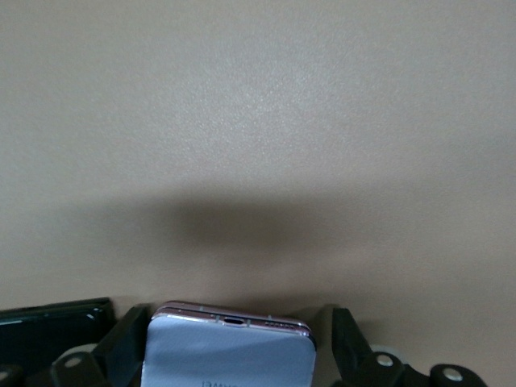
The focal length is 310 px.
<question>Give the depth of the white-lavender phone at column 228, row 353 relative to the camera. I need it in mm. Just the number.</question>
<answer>133</answer>
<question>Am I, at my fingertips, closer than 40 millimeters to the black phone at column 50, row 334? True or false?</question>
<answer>False.</answer>
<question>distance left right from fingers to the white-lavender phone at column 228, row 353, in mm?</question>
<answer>left: 3</answer>
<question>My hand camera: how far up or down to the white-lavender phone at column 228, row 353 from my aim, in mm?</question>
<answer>down: 2</answer>
